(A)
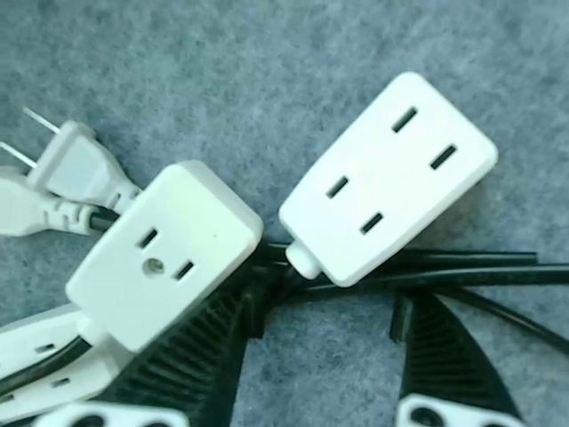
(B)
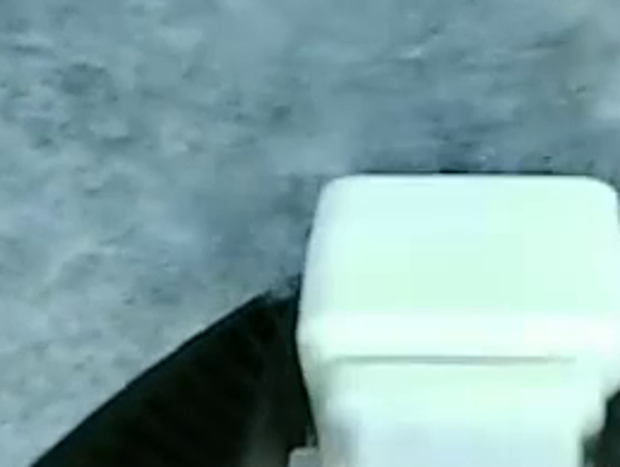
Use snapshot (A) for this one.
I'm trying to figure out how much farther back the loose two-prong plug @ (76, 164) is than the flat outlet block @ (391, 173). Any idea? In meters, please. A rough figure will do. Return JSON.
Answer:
{"estimate_m": 0.05}
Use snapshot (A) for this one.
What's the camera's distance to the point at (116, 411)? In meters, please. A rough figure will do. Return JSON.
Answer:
{"estimate_m": 0.08}
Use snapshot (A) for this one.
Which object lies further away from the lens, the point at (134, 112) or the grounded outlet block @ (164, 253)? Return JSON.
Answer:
{"estimate": "point at (134, 112)"}
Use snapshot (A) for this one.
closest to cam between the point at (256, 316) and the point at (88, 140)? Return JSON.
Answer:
{"estimate": "point at (256, 316)"}
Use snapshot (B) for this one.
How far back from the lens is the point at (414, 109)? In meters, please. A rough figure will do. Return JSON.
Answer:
{"estimate_m": 0.10}
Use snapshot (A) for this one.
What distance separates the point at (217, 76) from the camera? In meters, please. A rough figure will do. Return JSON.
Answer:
{"estimate_m": 0.16}
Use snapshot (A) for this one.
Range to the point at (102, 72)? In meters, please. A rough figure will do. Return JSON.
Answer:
{"estimate_m": 0.17}
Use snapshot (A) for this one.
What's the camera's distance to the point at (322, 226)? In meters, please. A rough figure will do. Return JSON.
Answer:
{"estimate_m": 0.12}
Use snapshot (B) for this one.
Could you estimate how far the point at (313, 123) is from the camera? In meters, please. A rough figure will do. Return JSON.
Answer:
{"estimate_m": 0.10}
